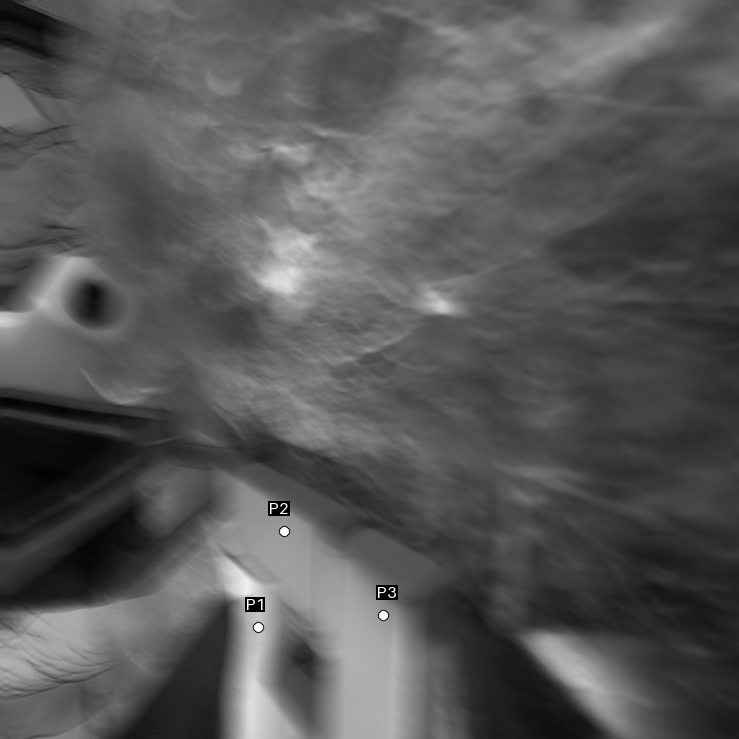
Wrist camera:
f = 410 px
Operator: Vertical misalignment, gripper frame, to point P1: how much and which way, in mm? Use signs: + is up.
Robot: -47
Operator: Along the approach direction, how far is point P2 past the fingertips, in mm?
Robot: 30
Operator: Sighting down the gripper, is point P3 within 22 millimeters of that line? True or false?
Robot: True.
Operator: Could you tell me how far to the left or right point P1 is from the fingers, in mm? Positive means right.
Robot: -29
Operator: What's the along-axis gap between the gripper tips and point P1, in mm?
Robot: 30
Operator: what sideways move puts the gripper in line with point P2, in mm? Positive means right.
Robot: -17
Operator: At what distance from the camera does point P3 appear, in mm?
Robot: 96
